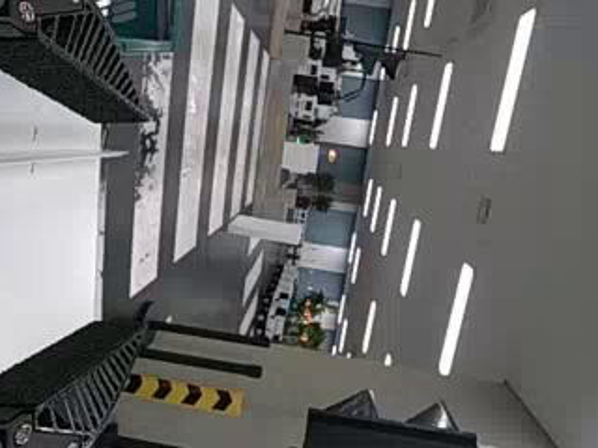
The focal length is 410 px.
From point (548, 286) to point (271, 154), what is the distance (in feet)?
17.136

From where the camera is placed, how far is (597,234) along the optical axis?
236.9cm

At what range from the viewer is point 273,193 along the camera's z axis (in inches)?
309.06

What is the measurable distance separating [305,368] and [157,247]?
4.473 ft

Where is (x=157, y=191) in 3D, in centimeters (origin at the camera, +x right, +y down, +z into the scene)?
(-94.6, -22.0, 268.9)

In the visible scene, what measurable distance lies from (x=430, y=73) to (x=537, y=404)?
589.0 cm

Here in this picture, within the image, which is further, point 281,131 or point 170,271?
point 281,131

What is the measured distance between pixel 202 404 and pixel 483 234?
296.1 centimetres

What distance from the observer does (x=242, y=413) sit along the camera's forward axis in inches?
95.37

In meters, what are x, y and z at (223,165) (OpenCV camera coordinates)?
(-0.810, -0.628, 4.301)

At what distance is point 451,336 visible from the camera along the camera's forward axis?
13.947ft

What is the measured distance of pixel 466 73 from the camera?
5.213 metres

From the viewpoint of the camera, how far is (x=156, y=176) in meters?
2.604

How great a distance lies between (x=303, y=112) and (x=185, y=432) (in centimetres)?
767.9

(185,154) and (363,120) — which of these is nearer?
(185,154)

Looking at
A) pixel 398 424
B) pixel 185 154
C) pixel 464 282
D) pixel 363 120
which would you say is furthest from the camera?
pixel 363 120

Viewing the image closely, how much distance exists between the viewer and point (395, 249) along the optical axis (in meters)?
7.853

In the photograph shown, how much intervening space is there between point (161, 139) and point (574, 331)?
2803 mm

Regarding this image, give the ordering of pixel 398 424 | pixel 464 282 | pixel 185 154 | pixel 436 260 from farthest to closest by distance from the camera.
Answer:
pixel 436 260, pixel 464 282, pixel 185 154, pixel 398 424

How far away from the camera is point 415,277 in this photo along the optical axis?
6.083m

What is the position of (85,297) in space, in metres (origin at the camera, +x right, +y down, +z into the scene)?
(-0.330, 0.114, 0.615)

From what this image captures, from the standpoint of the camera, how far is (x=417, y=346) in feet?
17.902

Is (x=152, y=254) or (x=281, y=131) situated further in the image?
(x=281, y=131)
